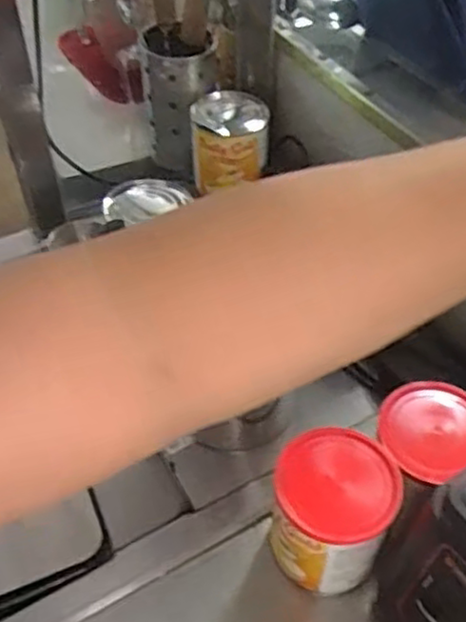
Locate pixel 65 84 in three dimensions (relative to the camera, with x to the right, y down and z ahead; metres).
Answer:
(-0.278, -0.375, 1.160)

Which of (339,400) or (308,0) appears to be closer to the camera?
(339,400)

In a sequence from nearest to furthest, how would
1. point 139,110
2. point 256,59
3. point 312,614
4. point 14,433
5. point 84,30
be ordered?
point 14,433 → point 312,614 → point 256,59 → point 139,110 → point 84,30

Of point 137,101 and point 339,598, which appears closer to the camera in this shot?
point 339,598

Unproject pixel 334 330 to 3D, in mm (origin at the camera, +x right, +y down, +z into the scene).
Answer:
(35, 7, 234)

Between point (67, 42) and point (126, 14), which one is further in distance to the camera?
point (67, 42)

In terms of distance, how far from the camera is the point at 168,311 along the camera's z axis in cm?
23.2

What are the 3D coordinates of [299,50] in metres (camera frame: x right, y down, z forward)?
(0.086, -0.336, 0.894)

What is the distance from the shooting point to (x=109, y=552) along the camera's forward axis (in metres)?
0.634

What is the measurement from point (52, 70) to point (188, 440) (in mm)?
738

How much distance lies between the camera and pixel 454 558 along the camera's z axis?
17.94 inches

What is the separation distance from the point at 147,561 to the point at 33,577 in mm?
100

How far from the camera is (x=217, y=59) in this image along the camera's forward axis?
96.0cm

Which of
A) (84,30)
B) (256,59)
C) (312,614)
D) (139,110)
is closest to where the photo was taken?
(312,614)

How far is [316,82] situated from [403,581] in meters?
0.660

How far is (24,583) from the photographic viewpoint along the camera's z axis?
59.2cm

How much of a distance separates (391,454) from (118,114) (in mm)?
814

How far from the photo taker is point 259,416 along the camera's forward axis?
2.385ft

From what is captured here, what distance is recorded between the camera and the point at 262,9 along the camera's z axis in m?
0.906

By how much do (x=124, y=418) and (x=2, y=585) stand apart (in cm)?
43.8

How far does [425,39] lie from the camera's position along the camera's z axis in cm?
114.7

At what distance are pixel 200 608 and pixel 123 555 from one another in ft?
0.296

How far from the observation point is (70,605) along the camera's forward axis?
0.594m
